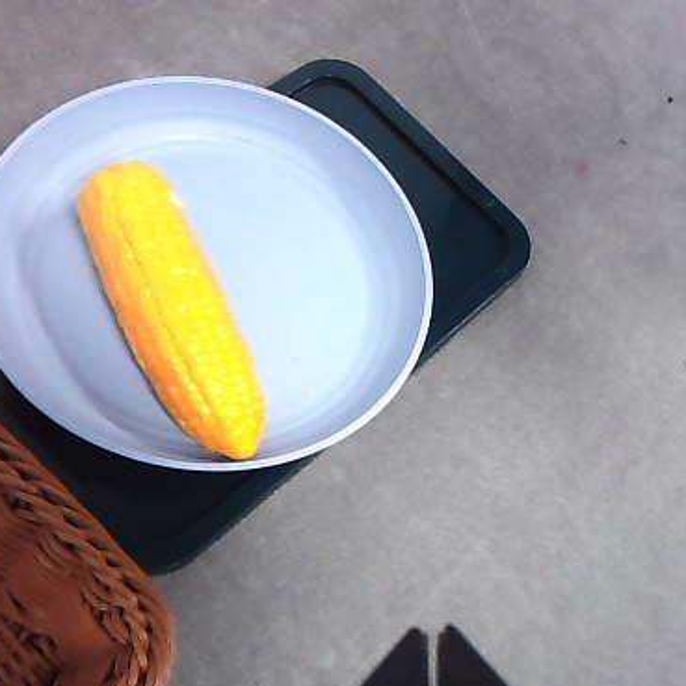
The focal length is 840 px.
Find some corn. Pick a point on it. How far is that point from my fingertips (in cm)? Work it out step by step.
Where the fingertips would meet: pixel (440, 650), depth ≈ 12.3 cm
Corn: pixel (179, 324), depth ≈ 35.8 cm
Ahead = object depth − fingertip depth = 35.8 − 12.3 = 23.5 cm
Right of the fingertips ≈ -10.9 cm
Down from the fingertips ≈ -8.2 cm
Straight-line distance = √(ahead² + right² + down²) = √(23.5² + (-10.9)² + (-8.2)²) = 27.2 cm
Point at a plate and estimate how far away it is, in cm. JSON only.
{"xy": [305, 227], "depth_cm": 43.7}
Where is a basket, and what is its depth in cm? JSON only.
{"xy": [0, 642], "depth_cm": 32.6}
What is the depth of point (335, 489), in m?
0.393
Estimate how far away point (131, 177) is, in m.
0.384
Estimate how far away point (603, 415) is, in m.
0.444
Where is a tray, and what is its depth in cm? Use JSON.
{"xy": [166, 515], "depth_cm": 36.6}
